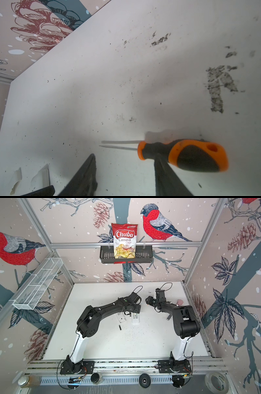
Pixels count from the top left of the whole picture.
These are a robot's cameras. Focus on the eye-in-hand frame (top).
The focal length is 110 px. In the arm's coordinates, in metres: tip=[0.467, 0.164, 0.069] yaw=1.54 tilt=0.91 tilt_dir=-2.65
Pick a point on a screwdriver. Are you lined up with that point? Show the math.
Screwdriver: at (182, 156)
Where the gripper would land, going straight down: (144, 151)
Gap right in the picture ≈ 0.042 m
Gap up in the picture ≈ 0.000 m
Picture right, in the arm's axes = (cos(yaw), sin(yaw)) = (cos(1.54), sin(1.54)) = (0.031, 1.000)
Picture up, in the arm's axes = (-sin(yaw), cos(yaw)) = (-1.000, 0.031)
Move = gap right * picture right + gap up * picture up = 0.042 * (0.031, 1.000) + 0.000 * (-1.000, 0.031) = (0.001, 0.042) m
Goal = tip + move = (0.467, 0.164) + (0.001, 0.042) = (0.468, 0.206) m
Length of the move = sqrt(0.001^2 + 0.042^2) = 0.042 m
Lined up (within 0.02 m)? 0.042 >= 0.02, so no
